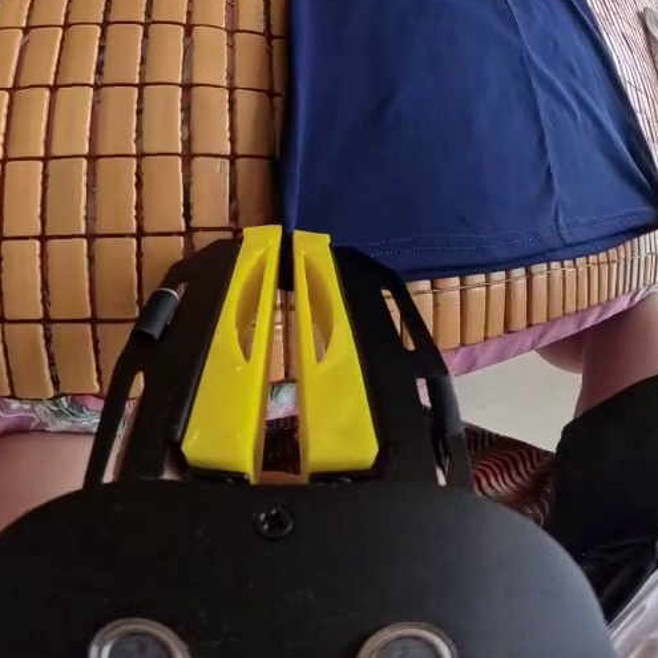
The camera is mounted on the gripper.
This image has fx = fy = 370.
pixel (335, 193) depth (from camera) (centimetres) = 17.9
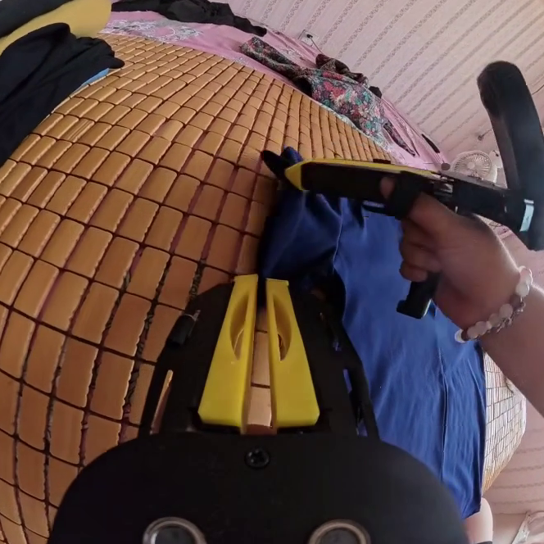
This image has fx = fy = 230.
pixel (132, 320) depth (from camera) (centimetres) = 11.6
